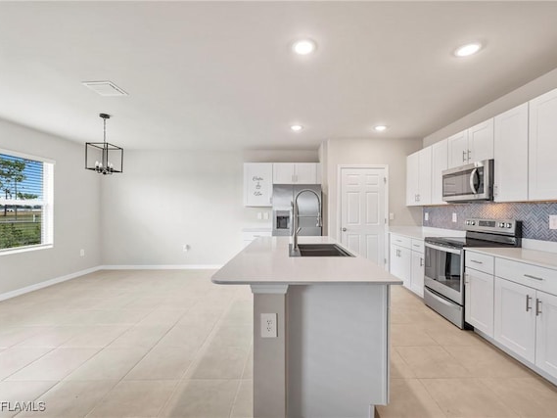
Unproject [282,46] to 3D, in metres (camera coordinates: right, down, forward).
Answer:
(0.03, -1.23, 2.14)

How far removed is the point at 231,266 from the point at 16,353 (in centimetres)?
233

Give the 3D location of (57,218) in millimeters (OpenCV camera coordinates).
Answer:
(-3724, 166, 4920)

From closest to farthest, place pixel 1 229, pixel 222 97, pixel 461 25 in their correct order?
pixel 461 25
pixel 222 97
pixel 1 229

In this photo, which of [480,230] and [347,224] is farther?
[347,224]

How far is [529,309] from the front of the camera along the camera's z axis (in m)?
2.01

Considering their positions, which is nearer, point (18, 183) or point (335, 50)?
point (335, 50)

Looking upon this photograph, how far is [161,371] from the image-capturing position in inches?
87.1

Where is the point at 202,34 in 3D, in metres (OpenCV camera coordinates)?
(-0.54, -1.23, 2.02)

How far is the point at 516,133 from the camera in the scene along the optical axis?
2.44 m

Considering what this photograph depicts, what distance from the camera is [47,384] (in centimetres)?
209

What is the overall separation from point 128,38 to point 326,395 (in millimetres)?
2707

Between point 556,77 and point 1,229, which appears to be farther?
point 1,229

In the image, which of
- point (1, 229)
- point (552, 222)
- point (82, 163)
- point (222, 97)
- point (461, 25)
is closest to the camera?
point (461, 25)

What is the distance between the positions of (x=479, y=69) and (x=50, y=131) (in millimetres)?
5764

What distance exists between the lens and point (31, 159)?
444 centimetres

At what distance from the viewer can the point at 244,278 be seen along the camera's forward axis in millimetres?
1435

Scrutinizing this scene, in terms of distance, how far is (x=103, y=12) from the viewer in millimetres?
1817

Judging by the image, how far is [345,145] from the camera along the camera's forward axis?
15.8 ft

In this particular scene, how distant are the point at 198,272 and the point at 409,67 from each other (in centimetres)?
491

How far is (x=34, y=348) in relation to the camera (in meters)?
2.64

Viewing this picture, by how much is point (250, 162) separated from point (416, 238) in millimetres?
3482

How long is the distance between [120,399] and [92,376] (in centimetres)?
44
